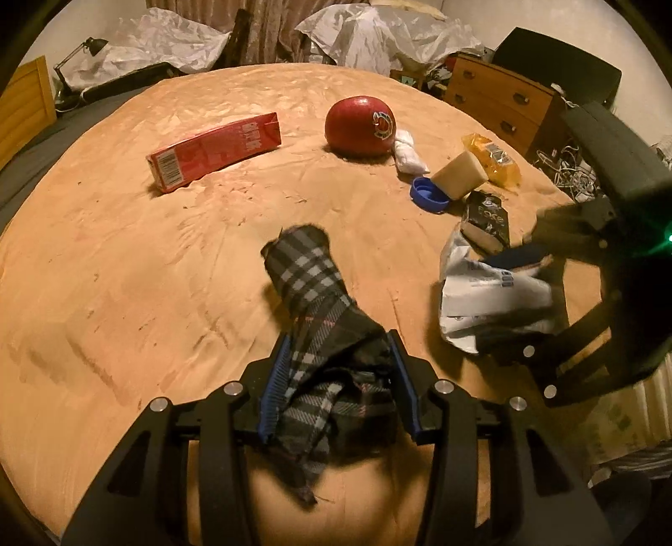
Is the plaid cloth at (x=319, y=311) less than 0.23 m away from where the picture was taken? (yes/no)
Yes.
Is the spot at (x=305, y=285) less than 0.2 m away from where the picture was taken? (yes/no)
Yes.
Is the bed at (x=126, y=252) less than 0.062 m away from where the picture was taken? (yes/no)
No.
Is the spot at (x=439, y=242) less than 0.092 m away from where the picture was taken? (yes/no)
No.
